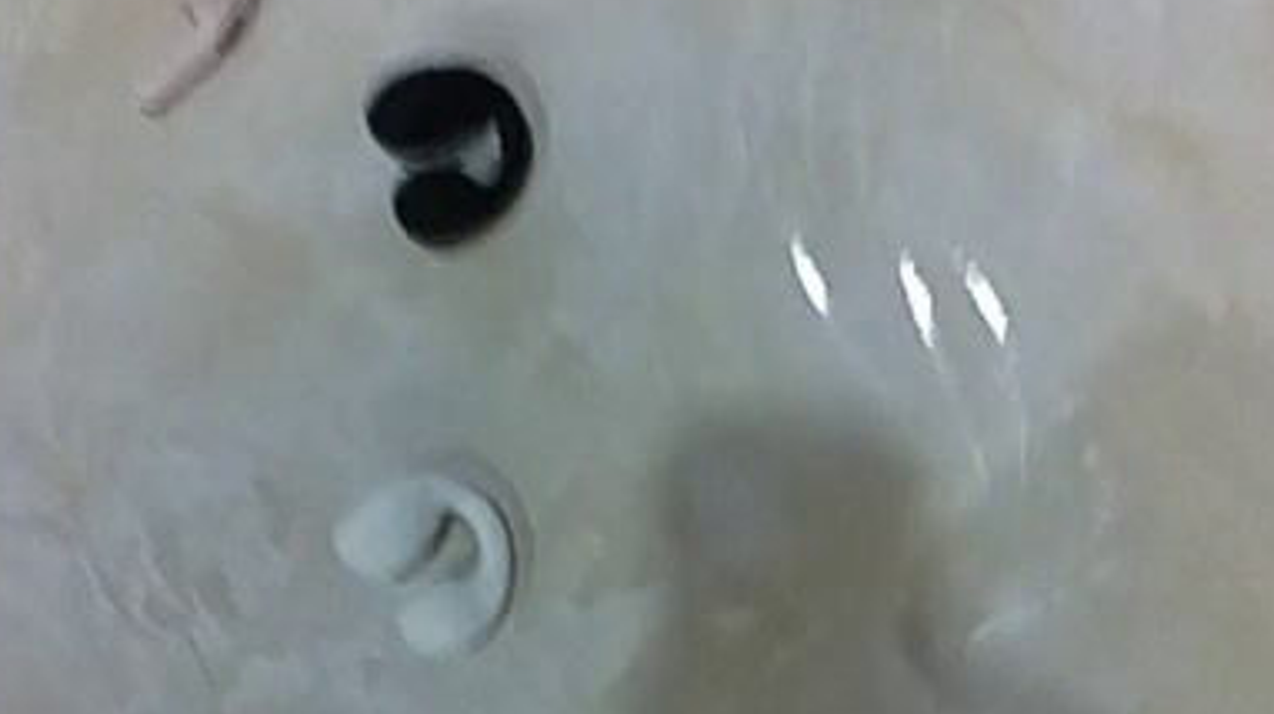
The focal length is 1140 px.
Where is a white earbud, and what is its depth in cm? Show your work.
Position in the image: (428, 538)
Edges: (383, 487), (495, 629)
Apparent size = √((495 − 383)² + (629 − 487)²) = 181 px
Real size ≈ 2.6 cm
Depth = focal length × real size / apparent size = 1140 × 2.6 / 181 = 16.4 cm
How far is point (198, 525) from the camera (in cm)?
17.4
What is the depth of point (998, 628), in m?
0.160
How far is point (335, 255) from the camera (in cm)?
16.9
